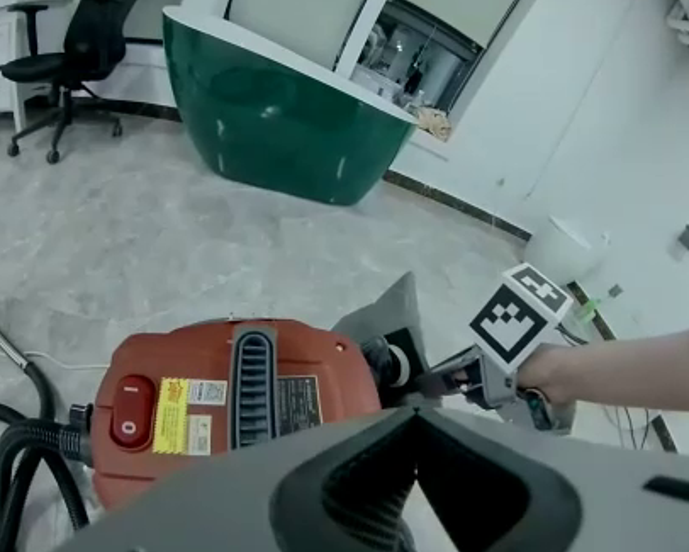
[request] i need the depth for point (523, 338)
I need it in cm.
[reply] About 17.3 centimeters.
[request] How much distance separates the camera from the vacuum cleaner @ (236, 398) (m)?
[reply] It's 0.166 meters away.
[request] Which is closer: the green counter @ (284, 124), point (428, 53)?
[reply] Closer: the green counter @ (284, 124)
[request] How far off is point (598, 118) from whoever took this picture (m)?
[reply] Around 1.216 meters.
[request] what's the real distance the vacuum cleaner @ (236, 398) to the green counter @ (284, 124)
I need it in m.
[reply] Approximately 1.046 meters.
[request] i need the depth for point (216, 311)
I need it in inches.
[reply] Estimated at 28.4 inches.
